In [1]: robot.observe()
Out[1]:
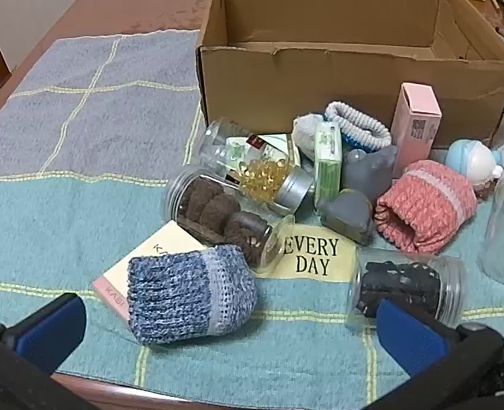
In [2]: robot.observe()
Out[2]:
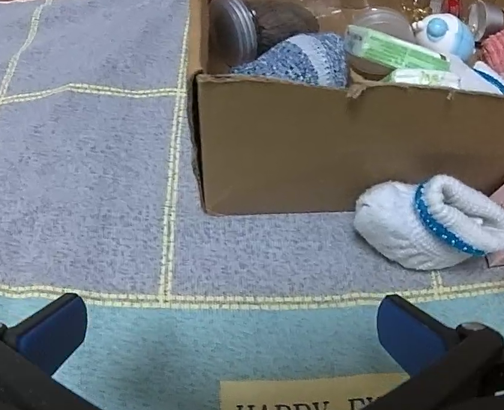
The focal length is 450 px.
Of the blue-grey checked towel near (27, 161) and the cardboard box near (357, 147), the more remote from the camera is the blue-grey checked towel.
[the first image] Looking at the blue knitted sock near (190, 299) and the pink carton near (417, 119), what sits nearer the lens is the blue knitted sock.
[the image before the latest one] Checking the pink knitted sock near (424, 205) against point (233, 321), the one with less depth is point (233, 321).
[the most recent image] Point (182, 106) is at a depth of 30.5 centimetres.
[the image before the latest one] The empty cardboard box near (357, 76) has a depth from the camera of 35.8 centimetres.
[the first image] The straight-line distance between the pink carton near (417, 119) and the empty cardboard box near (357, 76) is 6.2 centimetres.
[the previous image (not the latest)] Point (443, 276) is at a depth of 27.2 centimetres.
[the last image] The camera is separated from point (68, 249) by 24.1 centimetres.
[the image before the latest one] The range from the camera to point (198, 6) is 68.0 centimetres.
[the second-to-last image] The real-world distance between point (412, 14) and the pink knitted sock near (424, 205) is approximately 32.6 centimetres.
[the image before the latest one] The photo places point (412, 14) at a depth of 52.4 centimetres.
